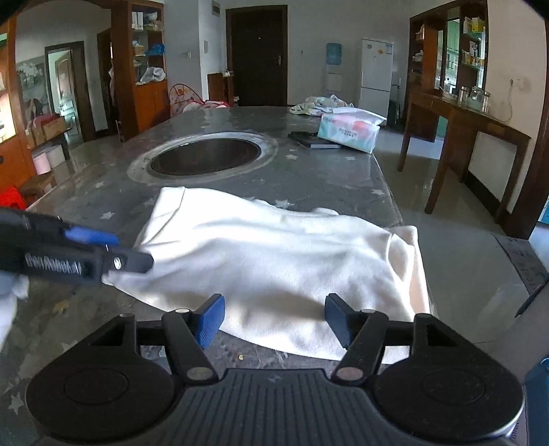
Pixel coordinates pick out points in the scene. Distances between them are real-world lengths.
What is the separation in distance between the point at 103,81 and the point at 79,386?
4.882 meters

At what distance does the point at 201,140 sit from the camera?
57.8cm

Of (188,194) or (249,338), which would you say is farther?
(188,194)

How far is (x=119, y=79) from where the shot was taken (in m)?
2.362

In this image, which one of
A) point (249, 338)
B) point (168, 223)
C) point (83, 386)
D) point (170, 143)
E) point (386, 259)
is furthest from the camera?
point (170, 143)

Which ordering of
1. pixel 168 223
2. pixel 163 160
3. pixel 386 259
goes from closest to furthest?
pixel 386 259
pixel 168 223
pixel 163 160

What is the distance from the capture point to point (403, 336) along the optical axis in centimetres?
7.7

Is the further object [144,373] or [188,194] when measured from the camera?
[188,194]

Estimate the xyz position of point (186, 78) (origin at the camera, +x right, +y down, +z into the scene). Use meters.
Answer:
(-1.271, -2.319, 3.029)

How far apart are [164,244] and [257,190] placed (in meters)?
0.171

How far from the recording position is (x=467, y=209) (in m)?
1.619

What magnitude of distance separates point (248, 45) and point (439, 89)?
3165 mm

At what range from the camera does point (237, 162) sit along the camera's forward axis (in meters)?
0.449

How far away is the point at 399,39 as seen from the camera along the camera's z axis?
2.781 m

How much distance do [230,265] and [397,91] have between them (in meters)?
4.307

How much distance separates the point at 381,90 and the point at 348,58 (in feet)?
2.589

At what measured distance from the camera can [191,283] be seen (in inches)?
7.12

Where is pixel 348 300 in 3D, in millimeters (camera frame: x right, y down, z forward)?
(50, 42, 165)

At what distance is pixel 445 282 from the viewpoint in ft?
3.491

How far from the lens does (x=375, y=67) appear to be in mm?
2892

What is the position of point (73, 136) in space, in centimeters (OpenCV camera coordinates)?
(-363.7, -183.5, 328.6)

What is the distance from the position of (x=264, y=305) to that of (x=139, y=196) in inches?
11.49

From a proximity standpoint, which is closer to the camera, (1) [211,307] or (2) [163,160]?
(1) [211,307]
